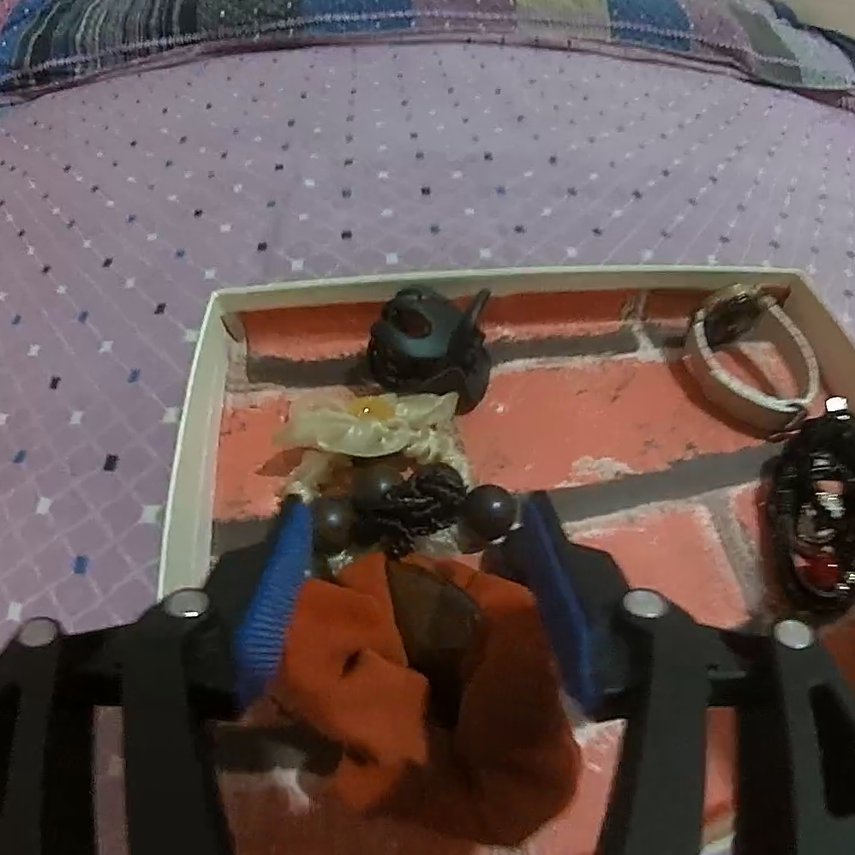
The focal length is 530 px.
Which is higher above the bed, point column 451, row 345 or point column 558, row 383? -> point column 451, row 345
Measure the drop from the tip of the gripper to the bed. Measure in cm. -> 6.0
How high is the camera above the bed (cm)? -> 18.0
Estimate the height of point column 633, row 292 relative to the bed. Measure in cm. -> 1.9
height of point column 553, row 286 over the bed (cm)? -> 2.4
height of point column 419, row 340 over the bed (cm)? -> 3.3
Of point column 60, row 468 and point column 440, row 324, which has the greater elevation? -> point column 440, row 324
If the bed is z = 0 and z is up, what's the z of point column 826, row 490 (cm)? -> 1.6
